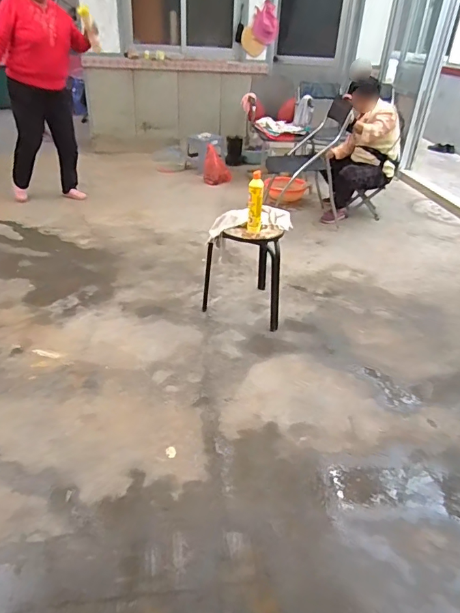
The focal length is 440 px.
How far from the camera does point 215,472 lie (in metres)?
1.35

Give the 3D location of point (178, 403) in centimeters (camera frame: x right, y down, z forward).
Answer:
(-19.2, 35.9, 161.8)

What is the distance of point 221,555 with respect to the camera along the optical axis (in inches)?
44.97

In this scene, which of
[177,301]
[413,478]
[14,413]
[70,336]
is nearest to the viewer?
[413,478]

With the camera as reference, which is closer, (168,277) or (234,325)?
(234,325)

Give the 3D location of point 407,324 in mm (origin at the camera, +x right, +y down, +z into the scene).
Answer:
(859, 87, 2102)

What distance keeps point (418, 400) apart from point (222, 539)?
934 mm

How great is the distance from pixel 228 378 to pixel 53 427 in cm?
65.8

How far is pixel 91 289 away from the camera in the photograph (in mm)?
2287

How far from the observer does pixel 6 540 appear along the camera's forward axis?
3.814 ft

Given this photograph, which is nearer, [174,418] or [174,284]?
[174,418]

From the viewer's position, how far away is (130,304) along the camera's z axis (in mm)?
2183

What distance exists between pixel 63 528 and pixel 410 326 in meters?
1.68

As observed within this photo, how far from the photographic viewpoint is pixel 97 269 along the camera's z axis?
8.158 feet

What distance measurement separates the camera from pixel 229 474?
4.518 ft

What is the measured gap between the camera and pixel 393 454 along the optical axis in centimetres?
143.0

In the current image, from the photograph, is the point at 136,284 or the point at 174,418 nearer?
the point at 174,418

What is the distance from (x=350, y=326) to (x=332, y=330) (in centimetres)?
9.6

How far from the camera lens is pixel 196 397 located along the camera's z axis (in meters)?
1.64

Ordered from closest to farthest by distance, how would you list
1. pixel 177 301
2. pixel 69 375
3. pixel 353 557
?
pixel 353 557 < pixel 69 375 < pixel 177 301

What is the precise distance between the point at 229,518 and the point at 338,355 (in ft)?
3.02

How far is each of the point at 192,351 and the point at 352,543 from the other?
94.2 cm

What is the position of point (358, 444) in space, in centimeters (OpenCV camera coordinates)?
(43.6, 46.8, 147.5)
